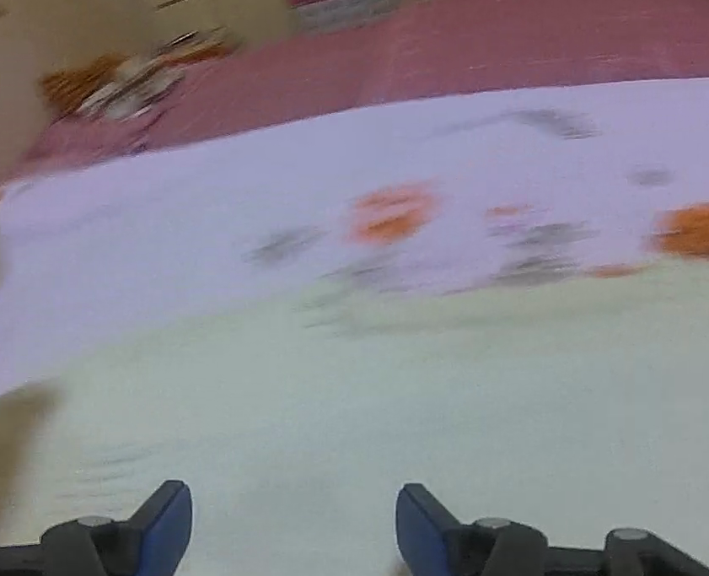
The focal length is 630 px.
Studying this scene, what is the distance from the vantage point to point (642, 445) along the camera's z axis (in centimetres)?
18.8

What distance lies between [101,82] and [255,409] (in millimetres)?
1819

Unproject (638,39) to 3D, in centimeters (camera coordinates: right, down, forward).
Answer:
(61.6, -54.3, 117.9)

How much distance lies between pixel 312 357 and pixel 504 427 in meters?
0.10

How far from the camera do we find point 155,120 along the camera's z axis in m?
1.68

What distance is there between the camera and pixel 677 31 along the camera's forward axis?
3.895 feet

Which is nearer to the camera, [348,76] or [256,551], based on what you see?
[256,551]

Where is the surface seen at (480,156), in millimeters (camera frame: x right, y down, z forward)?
(77, -81, 376)

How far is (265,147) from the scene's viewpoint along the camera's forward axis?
46.4cm

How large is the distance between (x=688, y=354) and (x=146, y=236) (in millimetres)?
332

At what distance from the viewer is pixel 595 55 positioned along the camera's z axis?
114.8cm

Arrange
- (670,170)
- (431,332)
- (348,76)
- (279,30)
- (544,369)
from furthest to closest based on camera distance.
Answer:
(279,30) → (348,76) → (670,170) → (431,332) → (544,369)

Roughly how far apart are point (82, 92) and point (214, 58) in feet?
1.77

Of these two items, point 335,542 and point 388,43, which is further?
point 388,43

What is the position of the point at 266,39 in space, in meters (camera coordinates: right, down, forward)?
(-0.344, -1.037, 2.444)

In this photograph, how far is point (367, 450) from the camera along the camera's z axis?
0.22 metres

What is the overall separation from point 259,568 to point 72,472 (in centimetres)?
10.7

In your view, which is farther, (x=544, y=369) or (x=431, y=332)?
(x=431, y=332)

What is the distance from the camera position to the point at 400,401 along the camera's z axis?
23.9 centimetres

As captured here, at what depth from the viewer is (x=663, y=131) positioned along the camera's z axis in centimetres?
35.2

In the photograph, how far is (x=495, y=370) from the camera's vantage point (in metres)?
0.24

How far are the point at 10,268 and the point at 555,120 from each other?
1.322 ft

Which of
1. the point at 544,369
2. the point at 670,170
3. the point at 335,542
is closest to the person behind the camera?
the point at 335,542
